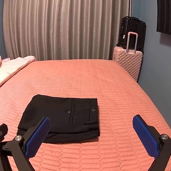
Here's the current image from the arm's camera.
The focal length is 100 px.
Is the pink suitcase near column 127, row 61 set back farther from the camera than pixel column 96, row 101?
Yes.
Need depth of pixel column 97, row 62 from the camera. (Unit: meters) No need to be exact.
1.11 m.
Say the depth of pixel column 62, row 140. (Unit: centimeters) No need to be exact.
30 cm.
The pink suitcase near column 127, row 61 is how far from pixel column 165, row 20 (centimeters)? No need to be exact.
78 cm.
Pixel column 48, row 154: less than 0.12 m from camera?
No.
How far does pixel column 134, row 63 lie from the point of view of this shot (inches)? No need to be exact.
51 in.
